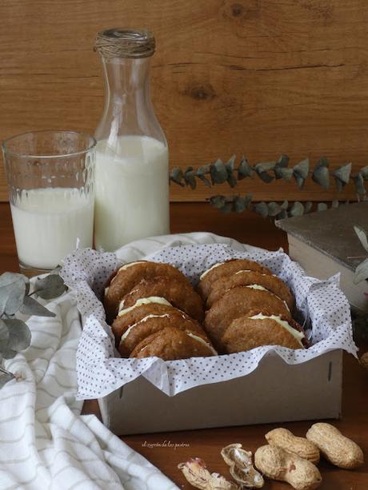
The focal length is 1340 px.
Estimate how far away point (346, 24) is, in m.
1.389
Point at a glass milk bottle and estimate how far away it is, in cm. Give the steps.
Position in the image: (130, 145)
Edge pixels: (126, 30), (131, 240)
Apparent size = √((131 − 126)² + (240 − 30)²) = 210 px
True size ≈ 19.8 cm
Depth = focal length × true size / apparent size = 1340 × 19.8 / 210 = 126.3 cm
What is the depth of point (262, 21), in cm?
138.9
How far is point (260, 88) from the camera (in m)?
1.423
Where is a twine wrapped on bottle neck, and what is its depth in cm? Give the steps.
Position in the image: (125, 43)
Edge pixels: (94, 43), (155, 43)
Apparent size = 155 − 94 = 61 px
True size ≈ 5.5 cm
Depth = focal length × true size / apparent size = 1340 × 5.5 / 61 = 120.8 cm
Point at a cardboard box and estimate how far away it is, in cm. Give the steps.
Position in the image: (233, 398)
Edge pixels: (103, 417), (341, 384)
Apparent size = √((341 − 103)² + (417 − 384)²) = 240 px
True size ≈ 18.0 cm
Depth = focal length × true size / apparent size = 1340 × 18.0 / 240 = 100.5 cm
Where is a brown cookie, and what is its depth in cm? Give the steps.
Position in the image: (156, 326)
Edge pixels: (120, 339), (194, 320)
Apparent size = √((194 − 120)² + (339 − 320)²) = 76 px
True size ≈ 5.9 cm
Depth = focal length × true size / apparent size = 1340 × 5.9 / 76 = 104.0 cm
